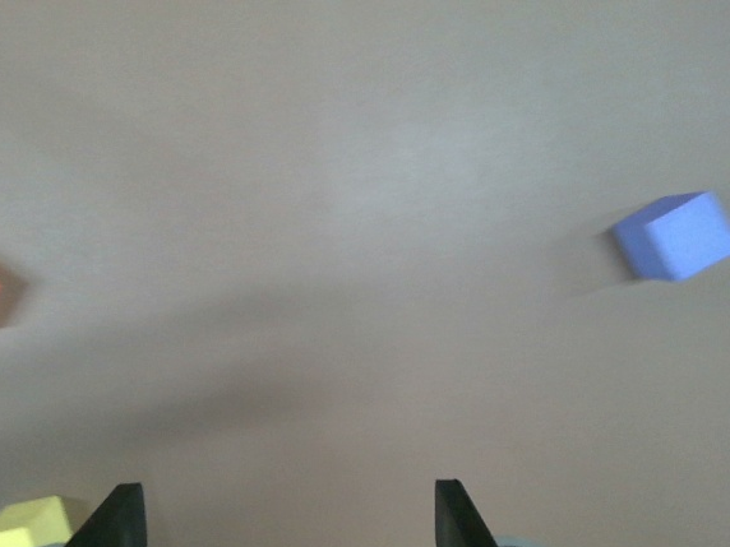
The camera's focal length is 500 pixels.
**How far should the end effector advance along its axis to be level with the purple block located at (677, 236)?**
Looks like 281 mm.

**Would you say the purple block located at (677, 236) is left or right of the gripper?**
Looks like right.

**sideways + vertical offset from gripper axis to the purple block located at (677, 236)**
Shift 327 mm right and 91 mm up.

